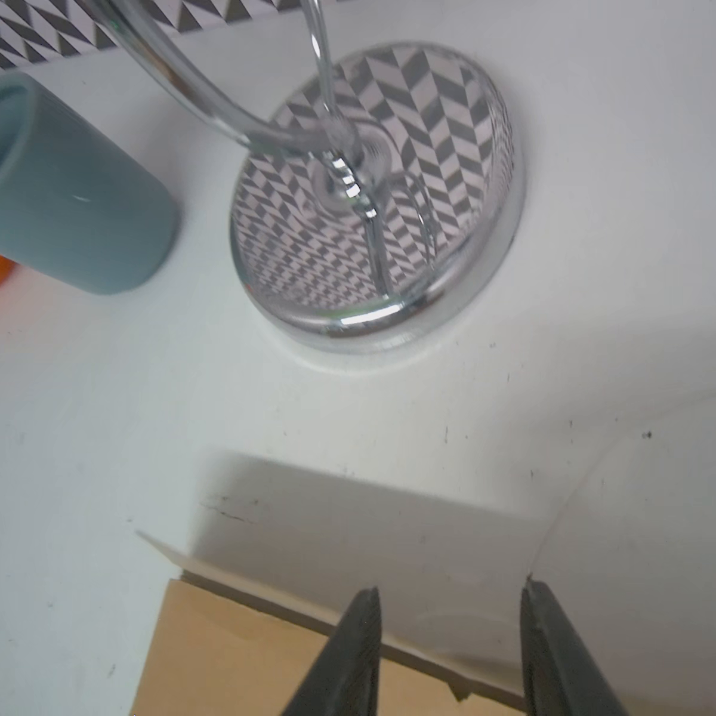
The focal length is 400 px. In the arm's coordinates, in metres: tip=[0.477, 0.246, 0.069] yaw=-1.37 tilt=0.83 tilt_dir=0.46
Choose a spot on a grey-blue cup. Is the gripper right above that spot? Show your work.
Grey-blue cup: at (24, 182)
Going straight down, the gripper lands at: (475, 573)
Error right in the image ≈ -0.181 m
Error up in the image ≈ 0.145 m
Image right, in the arm's axes = (cos(yaw), sin(yaw)) = (cos(-1.37), sin(-1.37)) = (0.199, -0.980)
Image up, in the arm's axes = (-sin(yaw), cos(yaw)) = (0.980, 0.199)
Move = error right · image right + error up · image up = -0.181 · (0.199, -0.980) + 0.145 · (0.980, 0.199) = (0.106, 0.206) m
Target = tip + move = (0.477, 0.246) + (0.106, 0.206) = (0.583, 0.452) m
Distance to move = √(0.106² + 0.206²) = 0.232 m
Lined up (within 0.02 m)? 0.232 ≥ 0.02, so no
